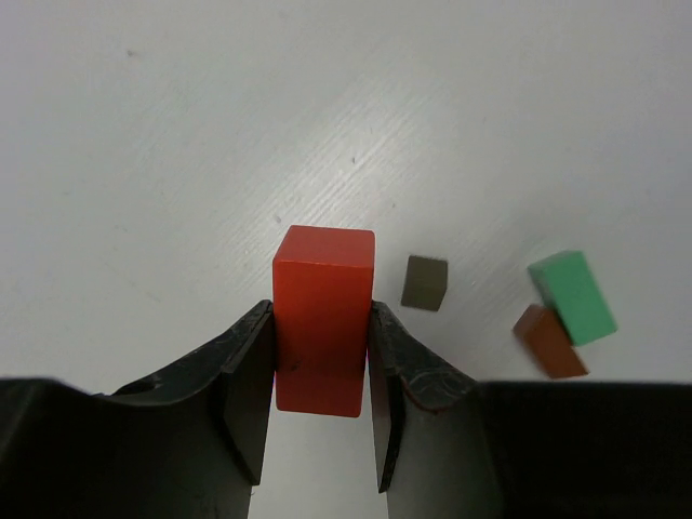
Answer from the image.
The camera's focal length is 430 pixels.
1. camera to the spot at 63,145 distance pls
about 345 mm
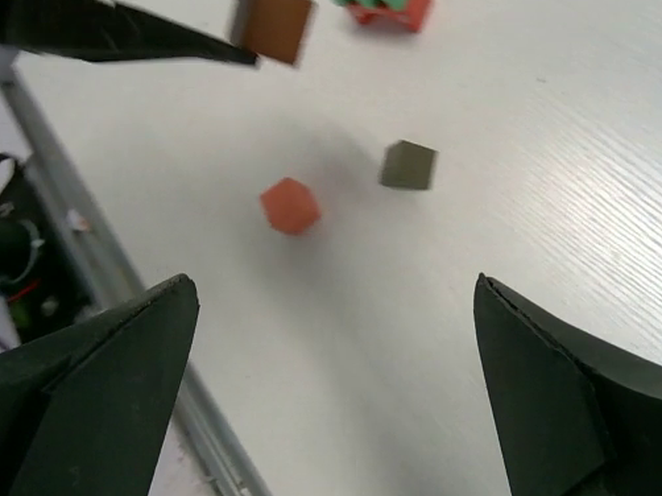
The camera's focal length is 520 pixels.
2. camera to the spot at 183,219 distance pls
about 472 mm
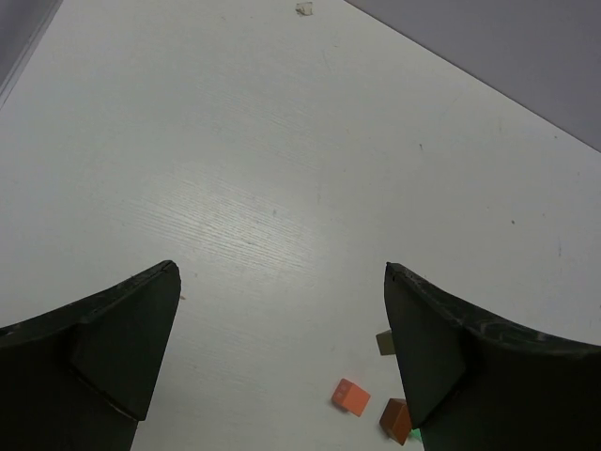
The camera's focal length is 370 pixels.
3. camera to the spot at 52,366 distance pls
about 72 mm
